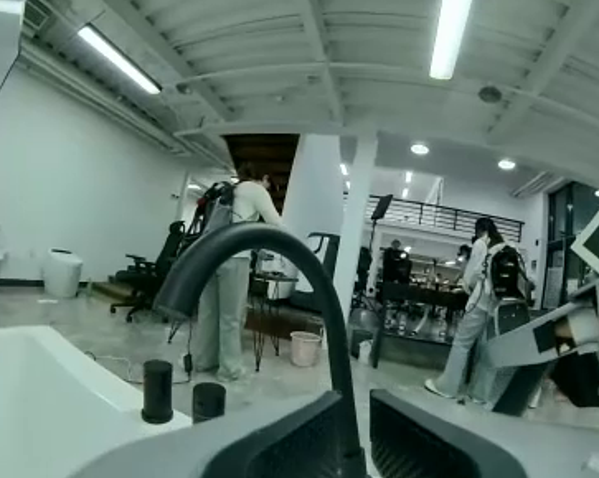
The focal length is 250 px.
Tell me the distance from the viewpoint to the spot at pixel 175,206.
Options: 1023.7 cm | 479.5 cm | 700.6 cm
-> 479.5 cm
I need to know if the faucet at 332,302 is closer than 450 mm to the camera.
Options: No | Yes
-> Yes
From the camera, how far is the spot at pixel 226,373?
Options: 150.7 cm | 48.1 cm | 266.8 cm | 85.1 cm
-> 150.7 cm
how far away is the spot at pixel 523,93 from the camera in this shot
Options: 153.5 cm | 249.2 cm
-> 153.5 cm
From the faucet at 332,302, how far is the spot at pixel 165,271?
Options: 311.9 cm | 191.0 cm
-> 311.9 cm
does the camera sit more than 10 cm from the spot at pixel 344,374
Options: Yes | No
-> Yes
